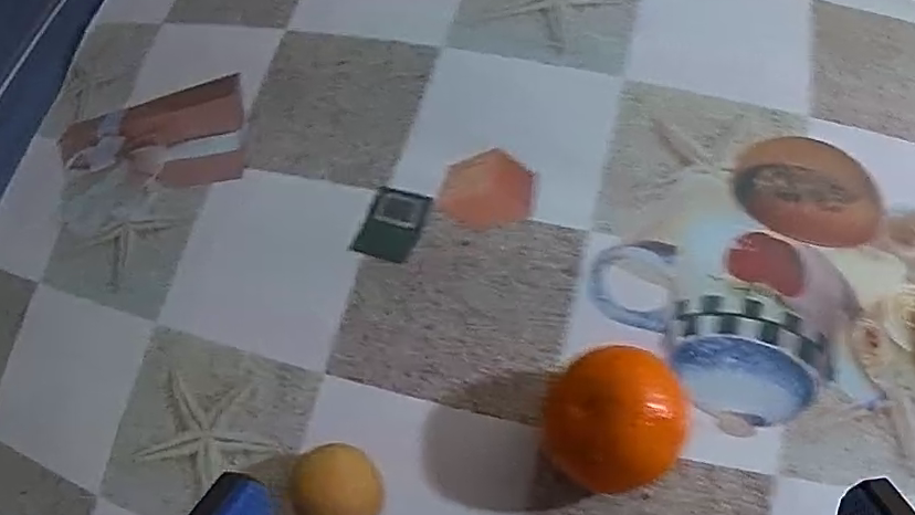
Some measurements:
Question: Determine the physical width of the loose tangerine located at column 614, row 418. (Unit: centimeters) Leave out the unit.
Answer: 3.6

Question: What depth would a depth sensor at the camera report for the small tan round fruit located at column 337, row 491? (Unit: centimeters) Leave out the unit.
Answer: 16.0

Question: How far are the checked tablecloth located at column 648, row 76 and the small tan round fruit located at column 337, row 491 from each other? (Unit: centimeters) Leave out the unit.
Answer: 16.9

